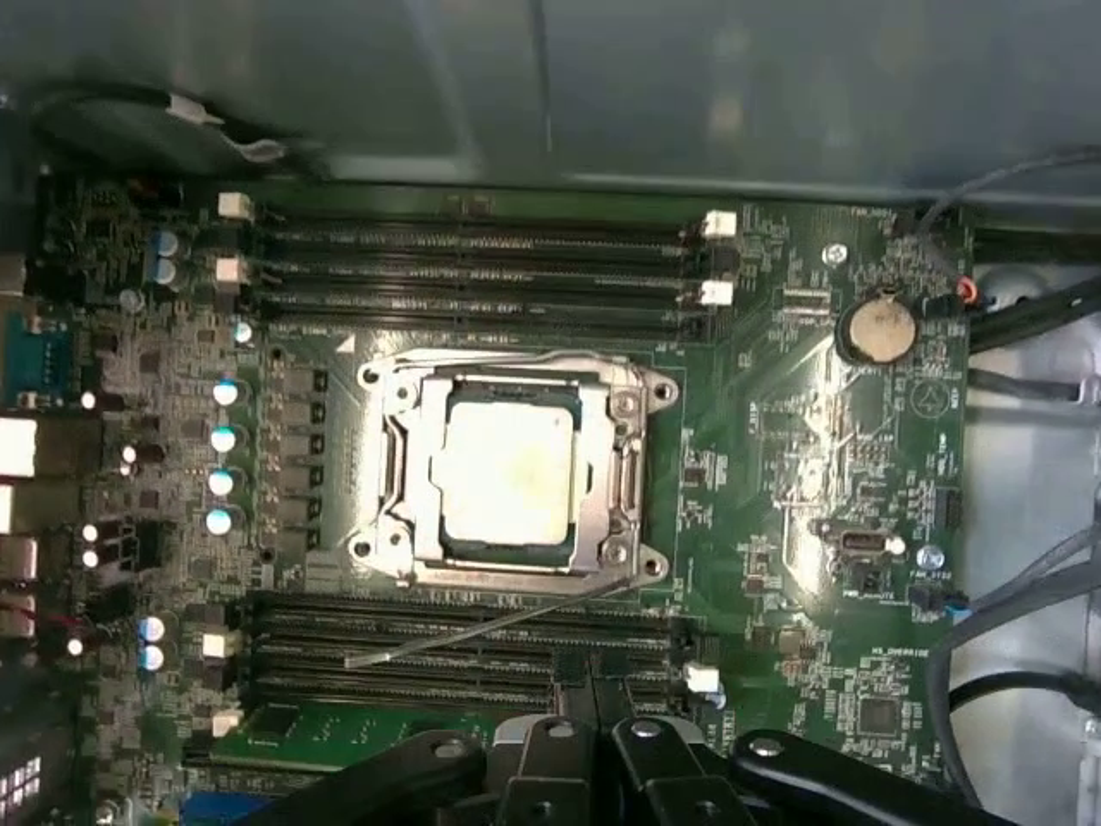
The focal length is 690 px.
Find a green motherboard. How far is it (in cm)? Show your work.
Location: (797, 508)
Edges: (86, 496), (958, 514)
Size in pixels = sqrt((958 - 86)^2 + (514 - 496)^2) = 872 px
True size: about 28.0 cm
Depth = focal length * true size / size in pixels = 690 * 28.0 / 872 = 22.2 cm
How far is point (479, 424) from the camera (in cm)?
21.2
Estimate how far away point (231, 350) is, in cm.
22.2
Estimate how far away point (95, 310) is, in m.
0.224
